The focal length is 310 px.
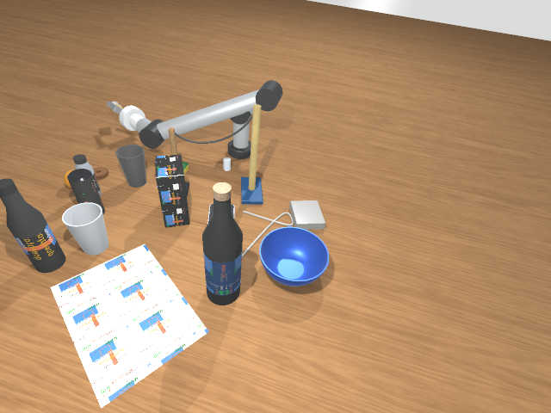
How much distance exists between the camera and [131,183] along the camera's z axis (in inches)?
36.50

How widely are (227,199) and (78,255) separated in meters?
0.47

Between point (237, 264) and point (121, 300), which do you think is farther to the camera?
point (121, 300)

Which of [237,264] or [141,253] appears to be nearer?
[237,264]

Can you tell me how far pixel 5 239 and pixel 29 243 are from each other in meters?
0.20

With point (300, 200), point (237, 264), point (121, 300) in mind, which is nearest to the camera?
point (237, 264)

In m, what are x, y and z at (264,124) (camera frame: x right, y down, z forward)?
(-0.047, -0.361, 1.341)

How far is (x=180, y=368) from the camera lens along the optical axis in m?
0.57

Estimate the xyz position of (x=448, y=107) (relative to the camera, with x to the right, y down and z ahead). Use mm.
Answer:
(974, -556, 1723)

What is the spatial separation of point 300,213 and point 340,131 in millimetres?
636

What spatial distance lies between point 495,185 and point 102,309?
1343mm

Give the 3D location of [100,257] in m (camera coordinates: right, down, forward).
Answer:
(-0.421, 0.123, 0.734)

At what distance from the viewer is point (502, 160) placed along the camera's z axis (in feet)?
4.33

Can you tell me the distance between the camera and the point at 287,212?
36.48 inches

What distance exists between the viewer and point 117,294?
667 mm

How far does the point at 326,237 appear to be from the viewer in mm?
865

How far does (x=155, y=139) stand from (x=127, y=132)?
0.777ft

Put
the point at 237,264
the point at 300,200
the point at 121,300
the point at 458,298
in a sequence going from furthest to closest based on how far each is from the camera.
the point at 300,200 → the point at 458,298 → the point at 121,300 → the point at 237,264

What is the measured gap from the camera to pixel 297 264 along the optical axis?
77.6cm

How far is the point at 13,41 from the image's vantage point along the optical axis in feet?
5.88

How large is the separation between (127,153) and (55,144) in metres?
0.36

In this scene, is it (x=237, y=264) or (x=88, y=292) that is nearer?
(x=237, y=264)

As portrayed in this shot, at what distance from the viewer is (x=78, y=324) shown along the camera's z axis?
610 millimetres
